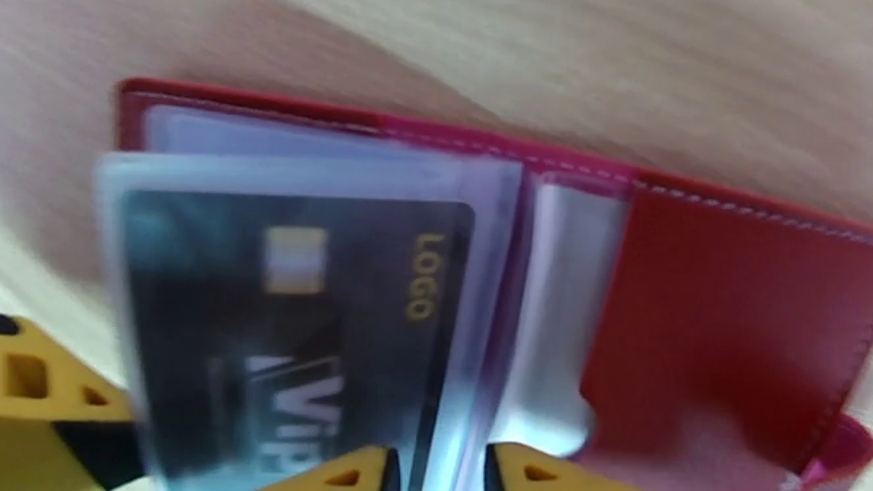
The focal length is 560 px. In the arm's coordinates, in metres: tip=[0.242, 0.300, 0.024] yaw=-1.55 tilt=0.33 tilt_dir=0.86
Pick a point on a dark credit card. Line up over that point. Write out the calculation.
Dark credit card: pixel (285, 332)
Going straight down, the gripper lands at: (461, 430)
Error right in the picture ≈ -0.024 m
Error up in the picture ≈ 0.028 m
Picture right, in the arm's axes = (cos(yaw), sin(yaw)) = (cos(-1.55), sin(-1.55)) = (0.021, -1.000)
Picture up, in the arm's axes = (-sin(yaw), cos(yaw)) = (1.000, 0.021)
Move = error right · picture right + error up · picture up = -0.024 · (0.021, -1.000) + 0.028 · (1.000, 0.021) = (0.027, 0.025) m
Target = tip + move = (0.242, 0.300) + (0.027, 0.025) = (0.269, 0.325) m
Length of the move = √(0.027² + 0.025²) = 0.037 m
Lined up to begin with (within 0.02 m)? 0.037 ≥ 0.02, so no
